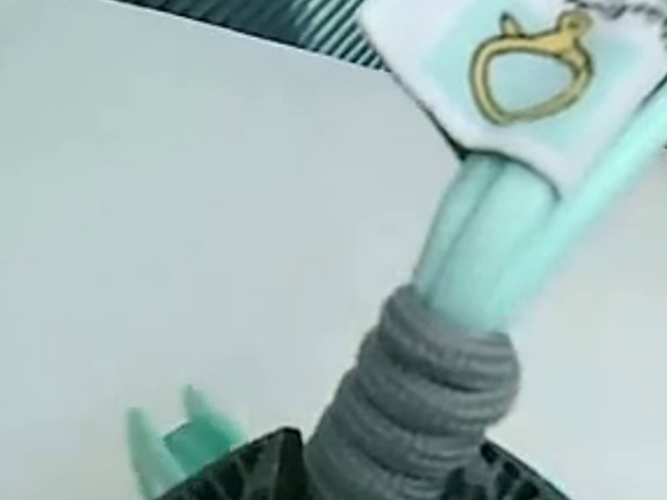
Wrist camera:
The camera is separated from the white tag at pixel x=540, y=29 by 0.12m.
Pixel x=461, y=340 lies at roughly 0.12m from the camera.
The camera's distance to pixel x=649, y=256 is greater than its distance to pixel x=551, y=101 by 0.41m.
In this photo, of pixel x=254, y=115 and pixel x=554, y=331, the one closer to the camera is pixel x=554, y=331.
